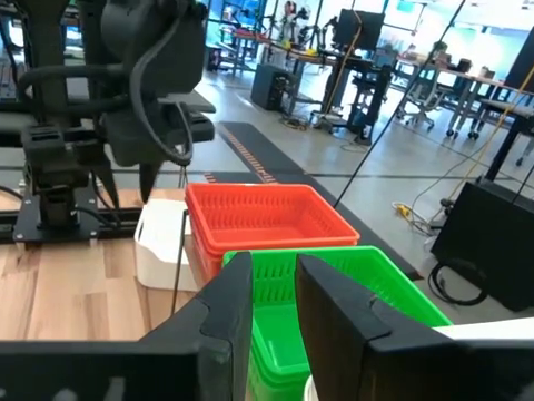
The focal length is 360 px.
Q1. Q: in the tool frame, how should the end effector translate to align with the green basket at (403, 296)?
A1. 12.2 centimeters to the right / 12.3 centimeters down.

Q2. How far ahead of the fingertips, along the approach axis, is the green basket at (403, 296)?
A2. 15.9 centimeters.

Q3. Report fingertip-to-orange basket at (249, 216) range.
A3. 32.2 centimeters.

